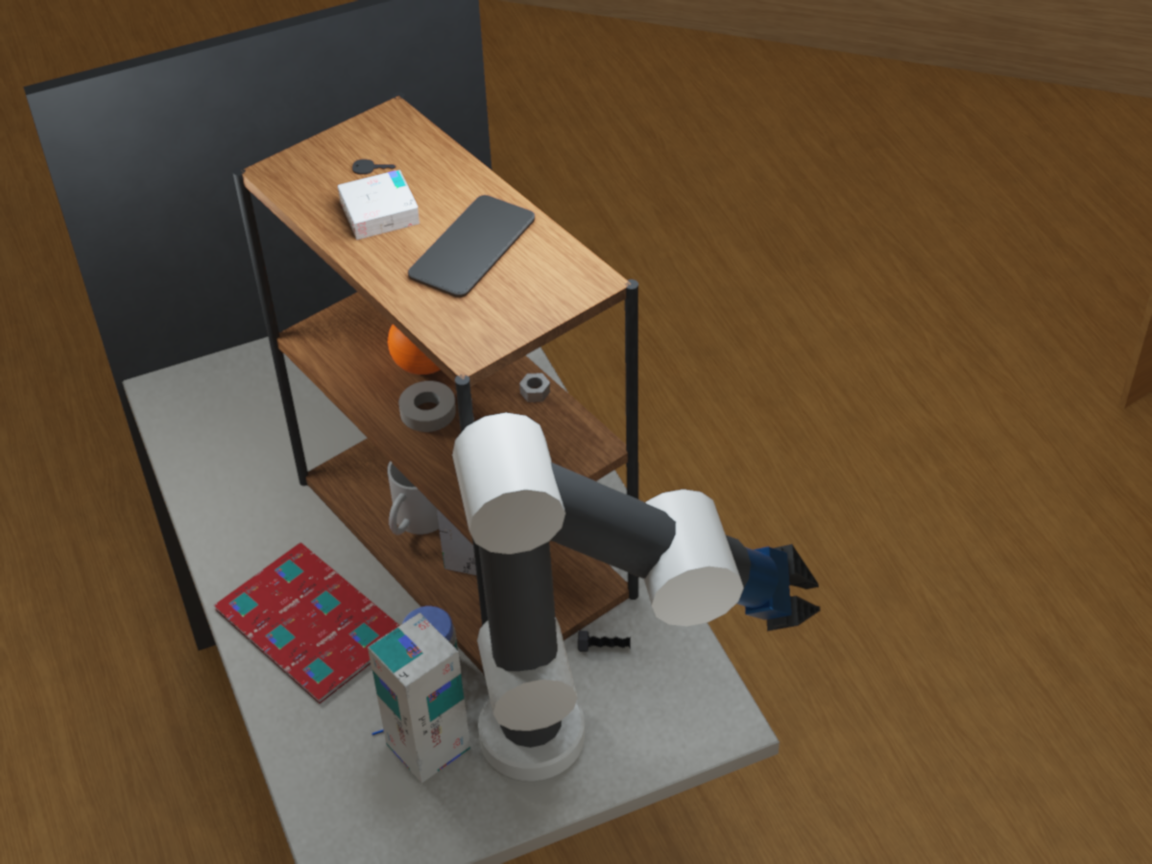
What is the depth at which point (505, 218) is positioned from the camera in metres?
1.975

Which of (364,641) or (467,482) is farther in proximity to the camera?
(364,641)

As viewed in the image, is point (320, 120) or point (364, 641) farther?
point (320, 120)

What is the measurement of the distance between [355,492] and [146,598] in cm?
91.1

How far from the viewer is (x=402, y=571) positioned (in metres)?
2.324

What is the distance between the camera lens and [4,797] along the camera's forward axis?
114.08 inches

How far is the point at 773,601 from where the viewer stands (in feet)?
6.451

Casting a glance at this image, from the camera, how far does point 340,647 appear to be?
7.387ft

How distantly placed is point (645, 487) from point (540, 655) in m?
1.353

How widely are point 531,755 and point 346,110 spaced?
0.930 m

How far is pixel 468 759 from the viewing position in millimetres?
2144

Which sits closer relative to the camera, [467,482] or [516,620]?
[467,482]

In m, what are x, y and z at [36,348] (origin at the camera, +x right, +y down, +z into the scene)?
(-1.105, -0.172, 3.623)

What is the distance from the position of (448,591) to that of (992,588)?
1233 millimetres

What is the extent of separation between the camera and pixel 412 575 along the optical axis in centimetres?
231.9

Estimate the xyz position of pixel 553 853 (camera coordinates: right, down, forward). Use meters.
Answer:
(-0.036, 0.668, 2.800)

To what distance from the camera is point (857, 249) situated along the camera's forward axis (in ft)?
12.344

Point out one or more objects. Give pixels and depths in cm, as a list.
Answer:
- box [420,697]: 201.0 cm
- phone [471,246]: 194.5 cm
